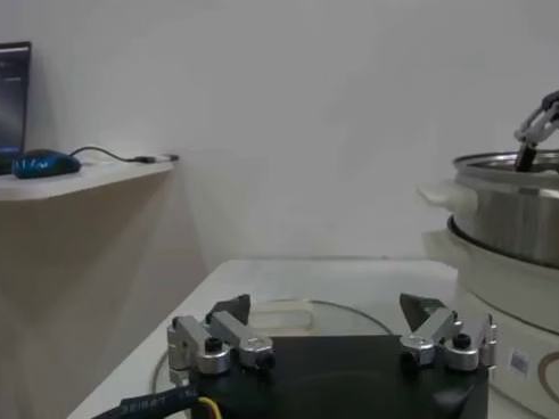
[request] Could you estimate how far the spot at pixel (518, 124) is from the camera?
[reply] Roughly 0.640 m.
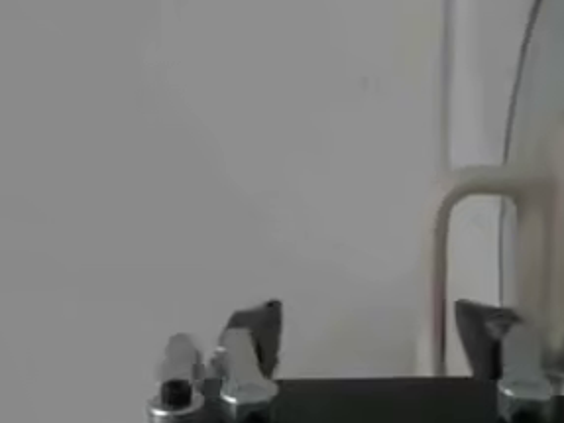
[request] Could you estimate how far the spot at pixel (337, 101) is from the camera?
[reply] Roughly 0.526 m.
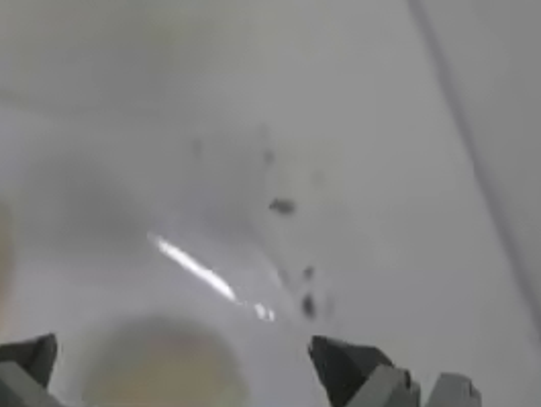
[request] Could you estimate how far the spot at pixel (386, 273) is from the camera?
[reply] Roughly 0.374 m.
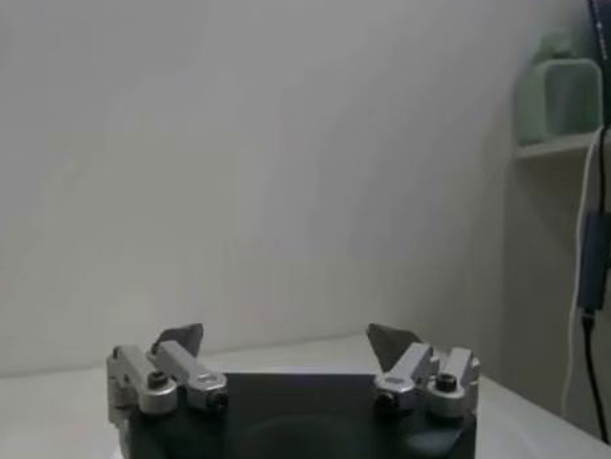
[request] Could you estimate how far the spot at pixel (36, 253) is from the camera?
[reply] Roughly 0.592 m.
